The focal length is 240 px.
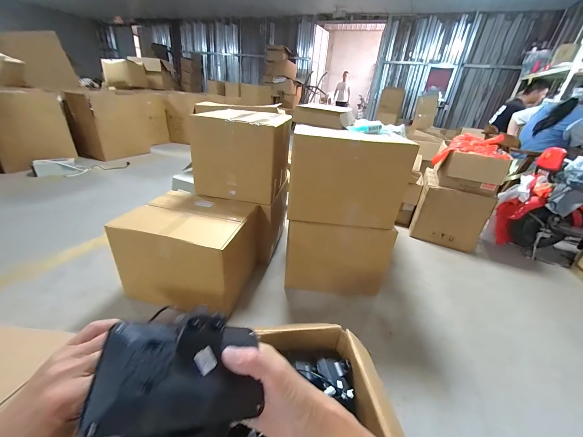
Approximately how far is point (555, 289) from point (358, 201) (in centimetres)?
131.7

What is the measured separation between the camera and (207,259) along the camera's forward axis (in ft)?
3.353

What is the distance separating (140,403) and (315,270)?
1072 mm

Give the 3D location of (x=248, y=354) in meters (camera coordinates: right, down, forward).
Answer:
(-0.045, 0.145, 0.260)

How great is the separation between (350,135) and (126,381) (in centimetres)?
108.5

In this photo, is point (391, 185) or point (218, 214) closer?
point (391, 185)

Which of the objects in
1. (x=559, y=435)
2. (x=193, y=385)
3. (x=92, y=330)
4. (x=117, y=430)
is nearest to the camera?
(x=117, y=430)

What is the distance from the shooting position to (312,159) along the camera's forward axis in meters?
1.072

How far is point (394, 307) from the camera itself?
47.40 inches

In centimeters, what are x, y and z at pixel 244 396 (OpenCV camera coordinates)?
(-5.0, 18.7, 25.7)

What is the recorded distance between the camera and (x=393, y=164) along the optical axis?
41.51 inches

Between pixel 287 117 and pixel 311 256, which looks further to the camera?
pixel 287 117

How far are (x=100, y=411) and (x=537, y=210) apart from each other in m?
2.443

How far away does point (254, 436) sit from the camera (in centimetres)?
67.7

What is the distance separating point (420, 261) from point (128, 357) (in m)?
1.998

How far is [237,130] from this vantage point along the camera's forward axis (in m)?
1.168

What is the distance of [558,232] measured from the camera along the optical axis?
1738 millimetres

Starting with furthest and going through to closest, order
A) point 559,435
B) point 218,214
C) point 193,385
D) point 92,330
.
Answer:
1. point 218,214
2. point 559,435
3. point 92,330
4. point 193,385

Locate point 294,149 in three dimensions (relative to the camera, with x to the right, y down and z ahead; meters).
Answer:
(0.013, -0.292, 1.036)

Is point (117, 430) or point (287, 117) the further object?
point (287, 117)

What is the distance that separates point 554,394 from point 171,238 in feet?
5.232

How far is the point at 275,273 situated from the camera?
1.475 meters

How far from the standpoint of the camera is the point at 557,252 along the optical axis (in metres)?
1.986
